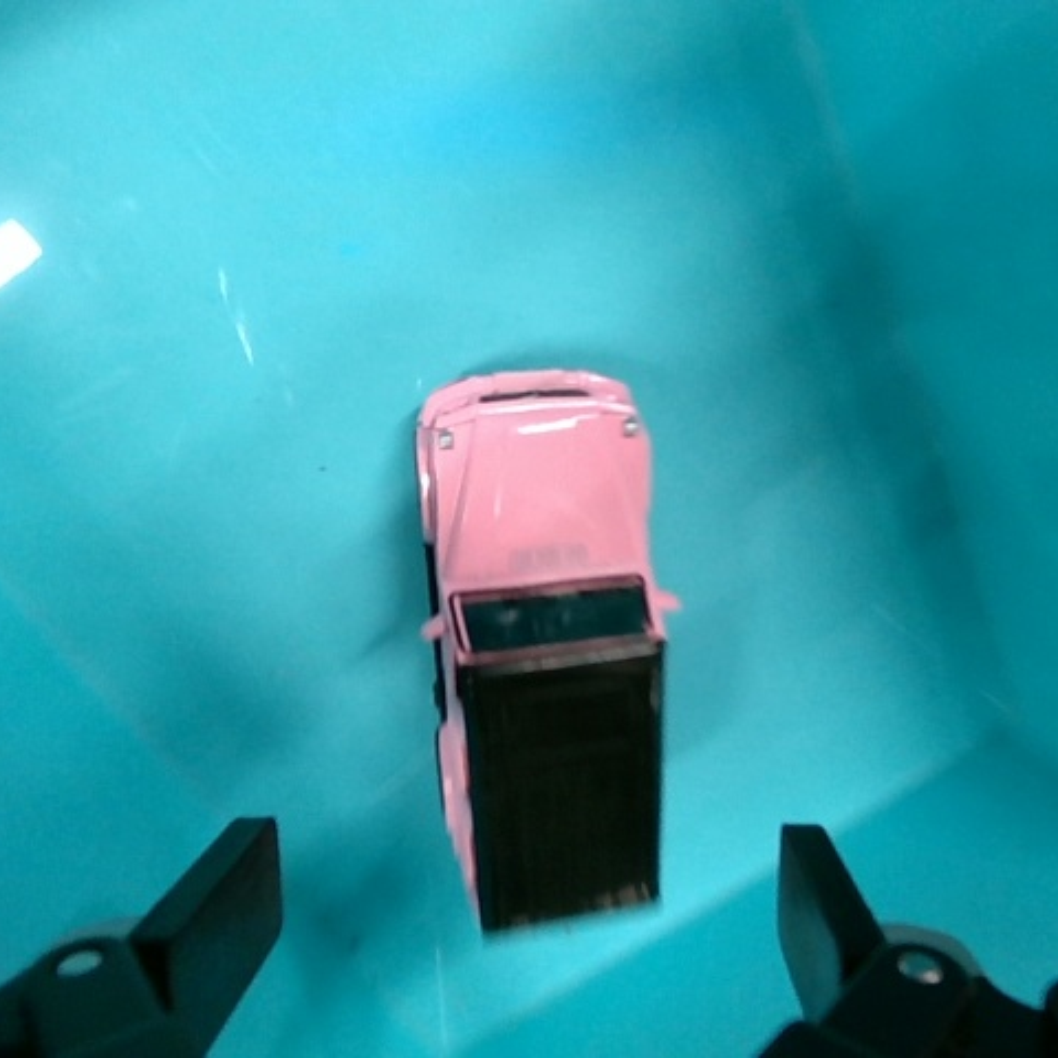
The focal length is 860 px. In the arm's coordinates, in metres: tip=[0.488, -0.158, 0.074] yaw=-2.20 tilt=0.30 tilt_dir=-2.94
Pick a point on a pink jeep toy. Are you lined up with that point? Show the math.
Pink jeep toy: at (547, 633)
Where the gripper would land: (520, 779)
Error right in the image ≈ 0.008 m
Error up in the image ≈ 0.032 m
Image right, in the arm's axes = (cos(yaw), sin(yaw)) = (cos(-2.20), sin(-2.20)) = (-0.589, -0.808)
Image up, in the arm's axes = (-sin(yaw), cos(yaw)) = (0.808, -0.589)
Move = error right × image right + error up × image up = 0.008 × (-0.589, -0.808) + 0.032 × (0.808, -0.589) = (0.021, -0.025) m
Goal = tip + move = (0.488, -0.158) + (0.021, -0.025) = (0.509, -0.183) m
Distance to move = √(0.021² + (-0.025)²) = 0.033 m
Lined up (within 0.02 m)? 0.033 ≥ 0.02, so no
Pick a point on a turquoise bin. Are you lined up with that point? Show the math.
Turquoise bin: at (929, 270)
Where the gripper would land: (520, 779)
Error right in the image ≈ 0.105 m
Error up in the image ≈ 0.104 m
Image right, in the arm's axes = (cos(yaw), sin(yaw)) = (cos(-2.20), sin(-2.20)) = (-0.589, -0.808)
Image up, in the arm's axes = (-sin(yaw), cos(yaw)) = (0.808, -0.589)
Move = error right × image right + error up × image up = 0.105 × (-0.589, -0.808) + 0.104 × (0.808, -0.589) = (0.022, -0.146) m
Goal = tip + move = (0.488, -0.158) + (0.022, -0.146) = (0.510, -0.304) m
Distance to move = √(0.022² + (-0.146)²) = 0.148 m
Lined up (within 0.02 m)? 0.148 ≥ 0.02, so no
